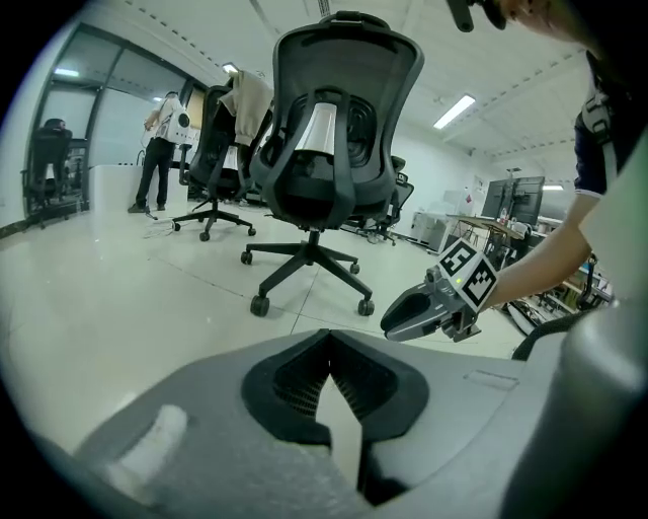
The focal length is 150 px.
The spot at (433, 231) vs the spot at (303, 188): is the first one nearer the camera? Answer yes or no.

No

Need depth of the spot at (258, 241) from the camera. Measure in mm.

Roughly 1088 mm

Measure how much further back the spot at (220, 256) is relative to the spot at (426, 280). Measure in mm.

Roughly 477 mm

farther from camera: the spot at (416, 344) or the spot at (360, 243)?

The spot at (360, 243)

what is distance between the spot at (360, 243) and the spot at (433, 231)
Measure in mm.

Roughly 2400 mm

